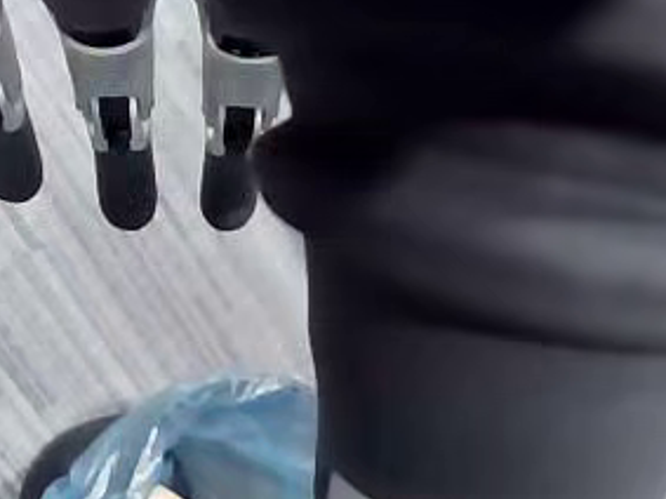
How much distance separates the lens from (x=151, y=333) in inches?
25.49

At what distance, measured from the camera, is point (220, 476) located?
0.572m

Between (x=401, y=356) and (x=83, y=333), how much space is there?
59.1 cm

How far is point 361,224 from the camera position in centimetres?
5.9

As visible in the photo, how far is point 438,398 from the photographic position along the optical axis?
6.4 centimetres

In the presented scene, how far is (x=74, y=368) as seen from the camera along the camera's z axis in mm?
595

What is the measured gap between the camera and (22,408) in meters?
0.559

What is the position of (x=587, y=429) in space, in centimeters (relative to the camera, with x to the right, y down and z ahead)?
(2.2, 1.6, 6.3)

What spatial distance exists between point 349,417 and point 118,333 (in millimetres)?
593

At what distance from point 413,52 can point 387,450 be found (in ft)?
0.121

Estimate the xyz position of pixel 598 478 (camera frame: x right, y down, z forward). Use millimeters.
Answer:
(24, 21, 66)

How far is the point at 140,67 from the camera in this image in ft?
0.441

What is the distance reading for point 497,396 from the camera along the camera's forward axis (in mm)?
62

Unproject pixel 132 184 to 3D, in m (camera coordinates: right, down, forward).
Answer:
(-0.049, -0.015, 0.172)

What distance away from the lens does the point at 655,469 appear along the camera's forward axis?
0.069 metres

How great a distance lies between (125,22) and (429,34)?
2.89 inches
